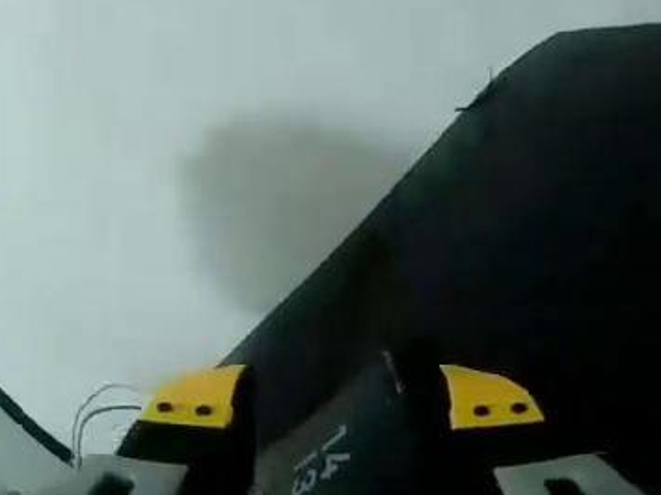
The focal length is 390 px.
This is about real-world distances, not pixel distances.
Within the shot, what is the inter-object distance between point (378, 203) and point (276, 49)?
0.608 feet

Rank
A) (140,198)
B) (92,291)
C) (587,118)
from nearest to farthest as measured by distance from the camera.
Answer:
(587,118) < (140,198) < (92,291)

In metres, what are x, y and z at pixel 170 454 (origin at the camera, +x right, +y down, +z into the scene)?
(-0.032, 0.043, 0.067)

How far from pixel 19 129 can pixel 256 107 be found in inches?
14.79

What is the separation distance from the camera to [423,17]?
1.004 feet

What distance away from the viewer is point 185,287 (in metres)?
0.485

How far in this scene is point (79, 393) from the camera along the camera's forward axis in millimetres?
685

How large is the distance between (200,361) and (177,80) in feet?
1.291

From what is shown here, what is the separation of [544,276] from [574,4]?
0.323m

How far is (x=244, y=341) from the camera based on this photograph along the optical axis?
1.619 ft

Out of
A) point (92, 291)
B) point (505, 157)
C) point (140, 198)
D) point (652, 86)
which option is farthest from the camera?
point (92, 291)

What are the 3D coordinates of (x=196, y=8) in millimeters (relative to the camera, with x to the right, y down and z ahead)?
(-139, -234, 324)

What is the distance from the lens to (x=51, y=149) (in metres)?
0.419

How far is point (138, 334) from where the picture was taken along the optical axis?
0.545 metres

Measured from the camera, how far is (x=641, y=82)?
12.6 centimetres

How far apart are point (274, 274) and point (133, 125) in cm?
23.8

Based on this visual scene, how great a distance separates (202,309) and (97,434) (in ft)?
2.054

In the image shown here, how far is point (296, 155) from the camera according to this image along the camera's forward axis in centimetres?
38.4

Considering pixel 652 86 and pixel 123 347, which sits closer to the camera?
pixel 652 86

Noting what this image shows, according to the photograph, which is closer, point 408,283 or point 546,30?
point 408,283

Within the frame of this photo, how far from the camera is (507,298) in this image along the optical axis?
5.38 inches

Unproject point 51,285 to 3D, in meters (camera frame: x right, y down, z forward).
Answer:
(-0.465, 0.083, 0.536)

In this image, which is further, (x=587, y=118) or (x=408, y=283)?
(x=408, y=283)
